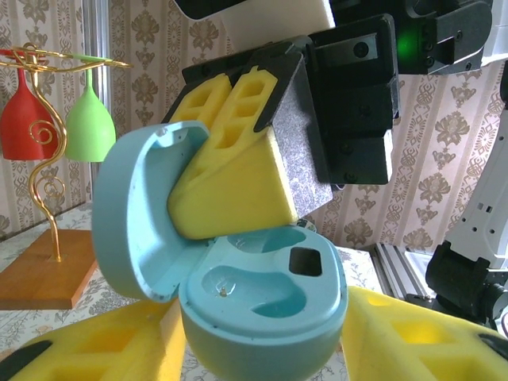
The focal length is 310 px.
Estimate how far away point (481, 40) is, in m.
0.202
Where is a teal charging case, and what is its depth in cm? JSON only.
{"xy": [262, 294], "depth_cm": 7.5}
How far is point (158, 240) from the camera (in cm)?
8.3
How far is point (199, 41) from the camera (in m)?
0.698
